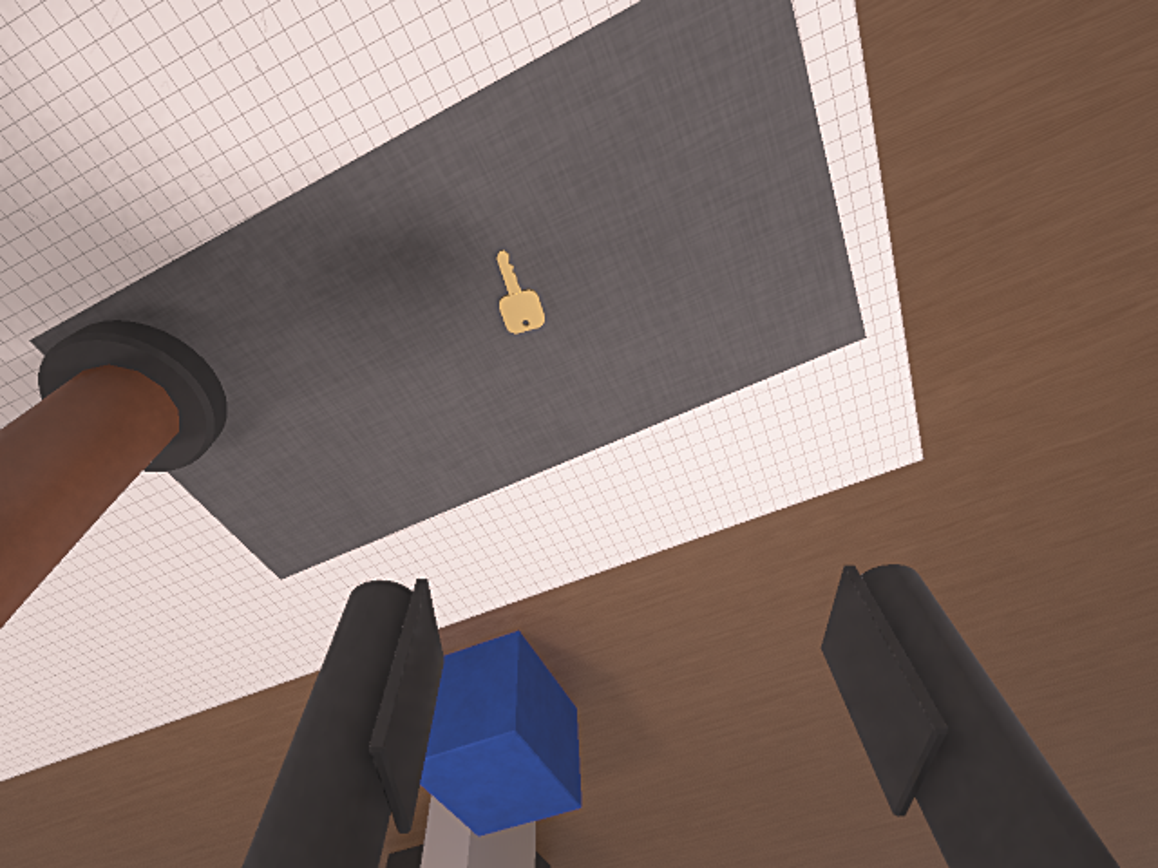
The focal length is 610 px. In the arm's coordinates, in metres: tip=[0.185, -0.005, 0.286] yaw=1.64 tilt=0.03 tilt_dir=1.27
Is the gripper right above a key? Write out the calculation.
Key: at (518, 301)
Spot straight below the gripper: (573, 241)
Offset right in the picture ~ -0.031 m
Offset up in the picture ~ -0.030 m
Picture right, in the arm's axes = (cos(yaw), sin(yaw)) = (cos(1.64), sin(1.64)) = (-0.069, 0.998)
Picture up, in the arm's axes = (-sin(yaw), cos(yaw)) = (-0.998, -0.069)
Move = offset right * picture right + offset up * picture up = -0.031 * (-0.069, 0.998) + (-0.030) * (-0.998, -0.069) = (0.032, -0.029) m
Goal = tip + move = (0.185, -0.005) + (0.032, -0.029) = (0.217, -0.034) m
Distance to move = sqrt(0.032**2 + (-0.029)**2) = 0.043 m
Lined up (within 0.02 m)? 0.043 >= 0.02, so no
